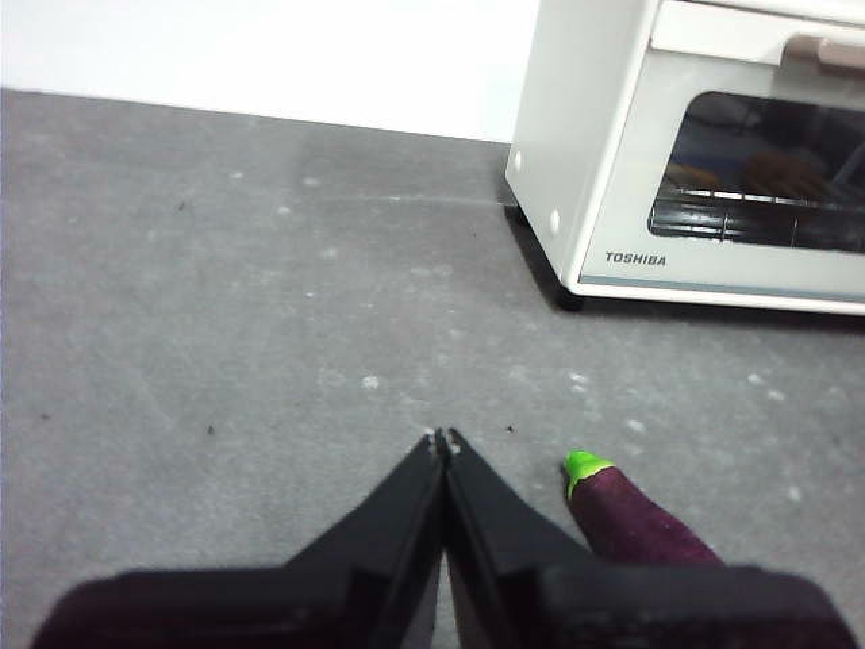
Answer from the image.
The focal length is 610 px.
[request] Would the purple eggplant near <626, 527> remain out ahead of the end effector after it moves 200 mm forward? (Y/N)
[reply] N
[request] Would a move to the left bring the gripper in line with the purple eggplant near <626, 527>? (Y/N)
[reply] N
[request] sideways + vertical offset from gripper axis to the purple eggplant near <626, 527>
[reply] right: 72 mm; down: 91 mm
